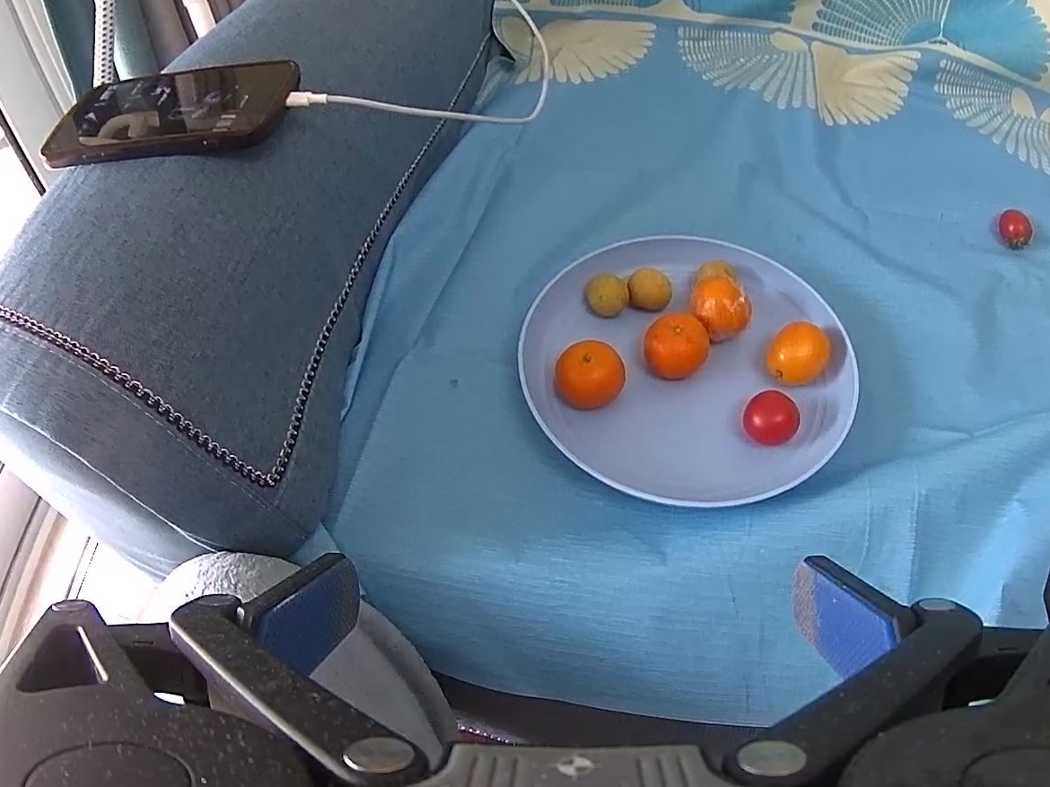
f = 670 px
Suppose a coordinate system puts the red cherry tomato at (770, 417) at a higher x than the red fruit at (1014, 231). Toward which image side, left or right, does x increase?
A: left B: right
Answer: A
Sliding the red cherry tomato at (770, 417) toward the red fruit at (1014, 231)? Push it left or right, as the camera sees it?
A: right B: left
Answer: A
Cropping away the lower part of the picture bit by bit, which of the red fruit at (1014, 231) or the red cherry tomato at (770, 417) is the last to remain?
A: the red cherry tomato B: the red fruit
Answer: B
